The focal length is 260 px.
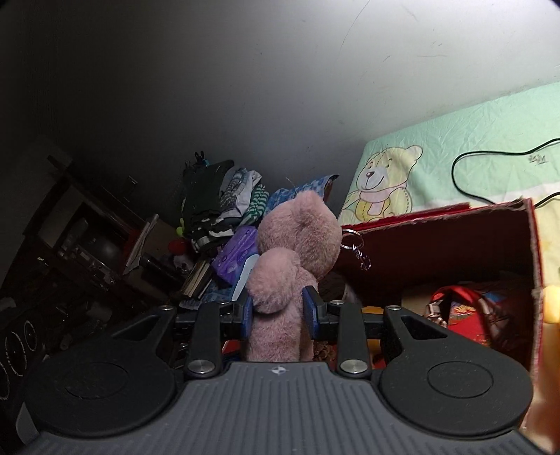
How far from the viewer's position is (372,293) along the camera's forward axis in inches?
12.28

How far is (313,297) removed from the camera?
11.4 centimetres

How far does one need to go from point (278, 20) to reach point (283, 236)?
1.700ft

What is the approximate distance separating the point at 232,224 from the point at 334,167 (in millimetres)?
340

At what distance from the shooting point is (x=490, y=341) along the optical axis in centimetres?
14.8

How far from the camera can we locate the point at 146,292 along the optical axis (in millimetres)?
1119

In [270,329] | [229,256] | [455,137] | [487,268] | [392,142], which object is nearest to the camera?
[270,329]

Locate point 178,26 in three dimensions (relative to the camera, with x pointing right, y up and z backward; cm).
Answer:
(-26.9, 52.8, -50.0)

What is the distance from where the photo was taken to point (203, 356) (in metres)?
0.06

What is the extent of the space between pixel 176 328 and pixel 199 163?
95.1 centimetres

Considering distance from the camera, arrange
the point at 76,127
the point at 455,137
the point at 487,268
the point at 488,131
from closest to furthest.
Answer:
the point at 487,268
the point at 488,131
the point at 455,137
the point at 76,127

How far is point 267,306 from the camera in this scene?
0.12m

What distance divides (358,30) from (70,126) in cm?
191.5

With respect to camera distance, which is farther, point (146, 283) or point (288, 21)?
point (146, 283)

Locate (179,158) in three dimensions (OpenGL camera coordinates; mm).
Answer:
(-446, 300, -1071)

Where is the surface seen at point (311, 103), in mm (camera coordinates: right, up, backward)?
(76, 301, -586)

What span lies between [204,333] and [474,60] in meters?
0.56

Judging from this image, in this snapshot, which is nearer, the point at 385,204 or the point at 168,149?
the point at 385,204

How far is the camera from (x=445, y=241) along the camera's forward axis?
19.1cm

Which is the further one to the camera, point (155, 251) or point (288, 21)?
point (155, 251)

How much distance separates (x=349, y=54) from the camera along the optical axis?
435mm

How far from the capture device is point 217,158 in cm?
95.5

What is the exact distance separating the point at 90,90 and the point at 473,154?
1.44 meters
